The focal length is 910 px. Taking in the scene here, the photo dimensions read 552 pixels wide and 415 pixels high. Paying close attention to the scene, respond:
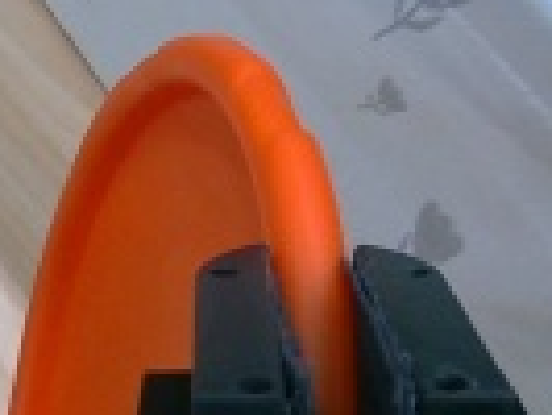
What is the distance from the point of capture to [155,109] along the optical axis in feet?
0.654

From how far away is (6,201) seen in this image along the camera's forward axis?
14.41 inches

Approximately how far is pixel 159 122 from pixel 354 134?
9.6cm

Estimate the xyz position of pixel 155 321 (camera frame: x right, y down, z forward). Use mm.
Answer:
(-27, 26, 201)

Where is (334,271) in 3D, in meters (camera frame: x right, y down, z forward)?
(0.007, 0.008, 0.111)

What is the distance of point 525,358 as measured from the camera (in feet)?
0.882

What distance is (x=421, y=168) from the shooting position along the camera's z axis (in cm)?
26.8

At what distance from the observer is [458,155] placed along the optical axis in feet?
0.836

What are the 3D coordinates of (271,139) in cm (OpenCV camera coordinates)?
(-0.1, -1.0, 13.6)

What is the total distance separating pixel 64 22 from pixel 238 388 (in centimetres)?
35.9

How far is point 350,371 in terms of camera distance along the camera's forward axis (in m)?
0.099

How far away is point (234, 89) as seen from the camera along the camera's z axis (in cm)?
15.6

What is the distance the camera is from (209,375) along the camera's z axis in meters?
0.082

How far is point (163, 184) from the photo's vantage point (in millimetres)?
201

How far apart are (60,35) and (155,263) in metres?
0.248
